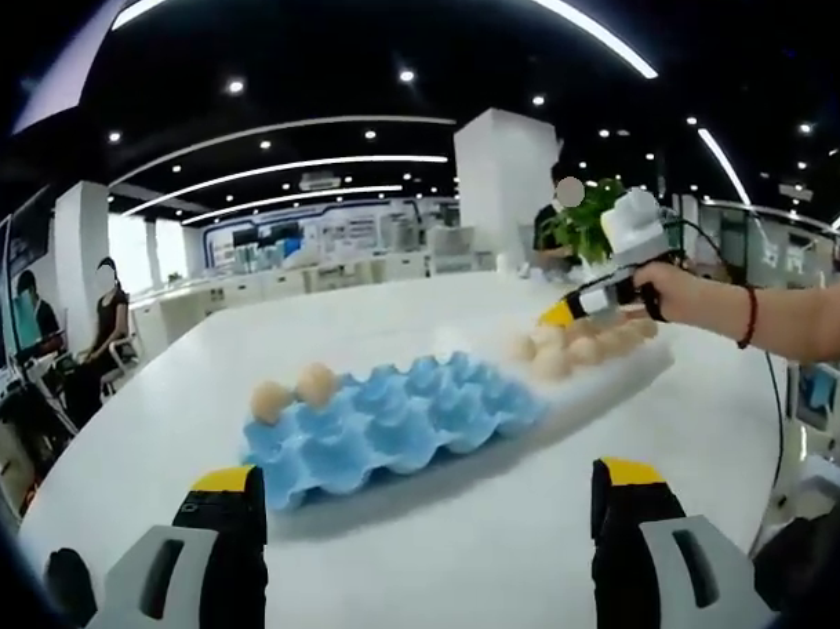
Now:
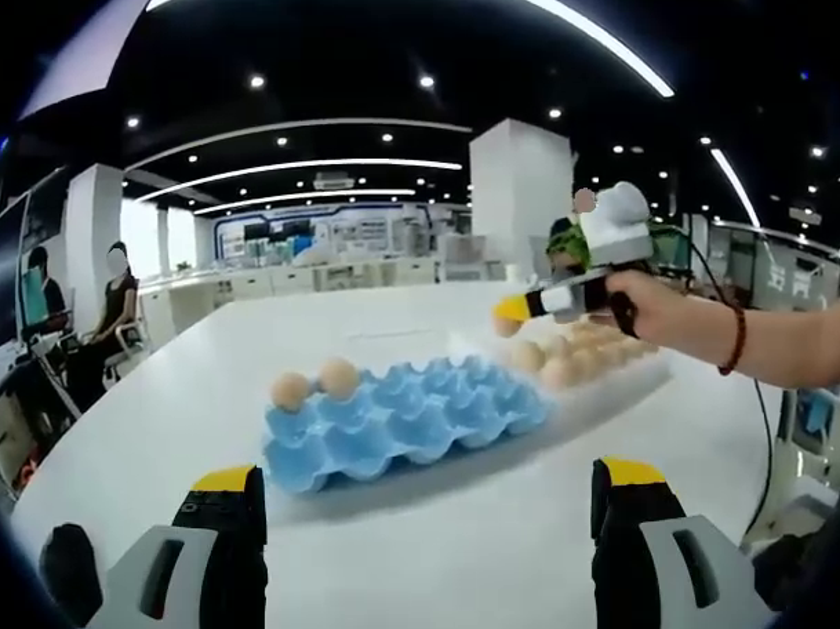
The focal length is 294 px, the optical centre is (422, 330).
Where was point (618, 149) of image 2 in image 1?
[604, 133]
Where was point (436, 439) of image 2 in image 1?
[420, 446]
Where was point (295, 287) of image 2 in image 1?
[286, 290]
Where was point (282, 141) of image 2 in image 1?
[265, 144]
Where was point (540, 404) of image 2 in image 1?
[531, 402]
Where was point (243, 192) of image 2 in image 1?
[229, 198]
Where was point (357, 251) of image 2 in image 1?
[346, 250]
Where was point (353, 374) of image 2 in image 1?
[332, 380]
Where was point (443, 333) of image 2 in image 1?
[433, 329]
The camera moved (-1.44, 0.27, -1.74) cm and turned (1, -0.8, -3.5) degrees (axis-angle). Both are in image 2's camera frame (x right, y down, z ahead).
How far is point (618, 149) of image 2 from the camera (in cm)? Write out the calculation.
In image 1: (604, 133)
Lens distortion: too large to triangulate
Depth by eye ≈ 318.8 cm
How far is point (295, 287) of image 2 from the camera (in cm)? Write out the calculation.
In image 1: (286, 290)
Lens distortion: too large to triangulate
Depth by eye ≈ 256.6 cm
